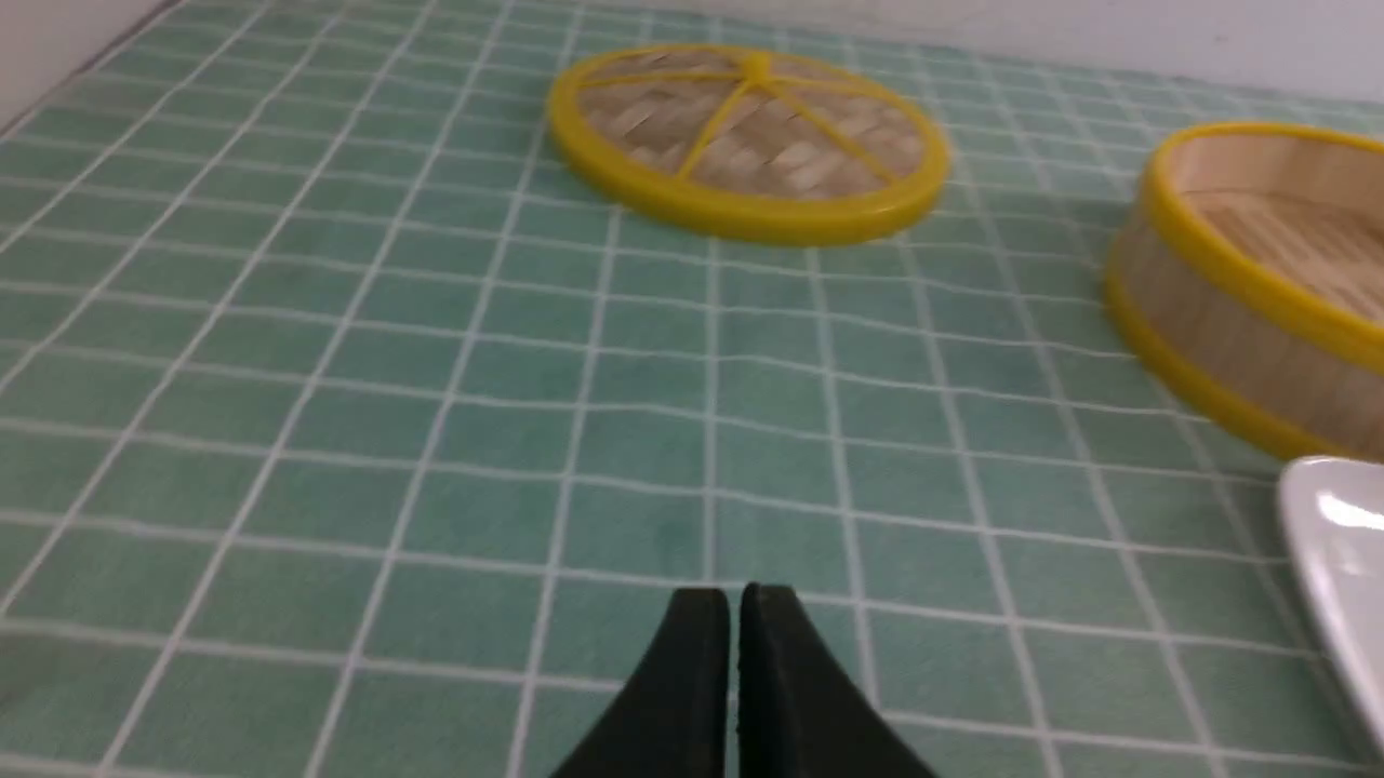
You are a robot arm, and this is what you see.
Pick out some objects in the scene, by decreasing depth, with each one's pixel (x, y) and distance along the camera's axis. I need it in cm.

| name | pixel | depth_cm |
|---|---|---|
| yellow round lid | [730, 142] | 49.9 |
| yellow round basket | [1246, 271] | 37.8 |
| white plate | [1331, 510] | 34.1 |

